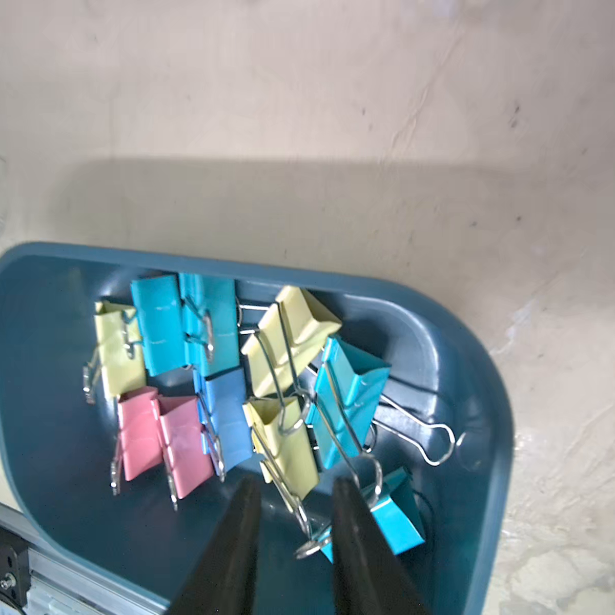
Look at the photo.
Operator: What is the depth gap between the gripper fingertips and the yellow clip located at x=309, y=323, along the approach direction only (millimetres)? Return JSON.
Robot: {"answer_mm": 89}
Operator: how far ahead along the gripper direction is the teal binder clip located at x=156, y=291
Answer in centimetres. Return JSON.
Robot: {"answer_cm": 11.6}
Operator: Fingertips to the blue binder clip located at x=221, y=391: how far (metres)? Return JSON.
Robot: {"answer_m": 0.107}
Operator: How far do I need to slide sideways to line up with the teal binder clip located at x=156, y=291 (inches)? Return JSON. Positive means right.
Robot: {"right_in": -3.2}
